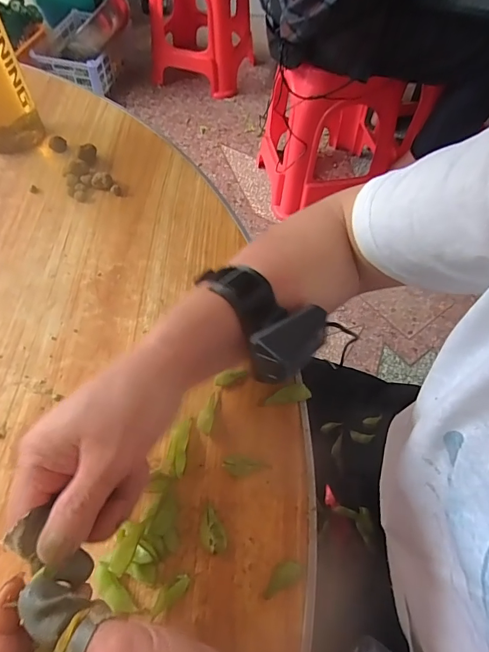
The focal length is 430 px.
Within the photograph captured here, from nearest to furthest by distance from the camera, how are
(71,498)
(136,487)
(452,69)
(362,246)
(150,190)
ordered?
(71,498)
(136,487)
(362,246)
(150,190)
(452,69)

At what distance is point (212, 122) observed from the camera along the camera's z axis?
1728 millimetres

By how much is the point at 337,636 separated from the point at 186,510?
0.924ft

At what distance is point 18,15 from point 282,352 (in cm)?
198.6

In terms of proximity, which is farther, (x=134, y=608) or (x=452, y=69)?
(x=452, y=69)

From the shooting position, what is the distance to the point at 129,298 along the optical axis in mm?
393

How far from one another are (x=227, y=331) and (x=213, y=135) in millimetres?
1582

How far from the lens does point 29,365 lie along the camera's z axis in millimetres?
352

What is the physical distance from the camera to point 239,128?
67.41 inches

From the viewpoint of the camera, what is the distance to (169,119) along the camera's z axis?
1.713 meters

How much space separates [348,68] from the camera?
1094 mm

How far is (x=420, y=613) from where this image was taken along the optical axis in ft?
1.067

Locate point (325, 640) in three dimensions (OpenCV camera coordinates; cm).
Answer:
(8.5, 33.0, 43.8)

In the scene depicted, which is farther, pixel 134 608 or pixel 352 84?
pixel 352 84

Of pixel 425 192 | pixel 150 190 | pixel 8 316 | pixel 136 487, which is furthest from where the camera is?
pixel 150 190

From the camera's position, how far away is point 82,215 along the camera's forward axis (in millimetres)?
448

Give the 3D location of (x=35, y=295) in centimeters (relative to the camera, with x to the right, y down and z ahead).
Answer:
(-18.8, -2.7, 39.1)

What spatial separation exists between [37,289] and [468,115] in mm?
1252

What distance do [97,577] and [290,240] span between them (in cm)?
26.6

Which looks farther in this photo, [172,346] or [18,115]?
[18,115]

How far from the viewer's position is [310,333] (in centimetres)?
30.6

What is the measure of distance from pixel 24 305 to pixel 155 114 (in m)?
1.580

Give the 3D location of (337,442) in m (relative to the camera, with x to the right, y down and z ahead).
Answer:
(0.121, 0.152, 0.552)
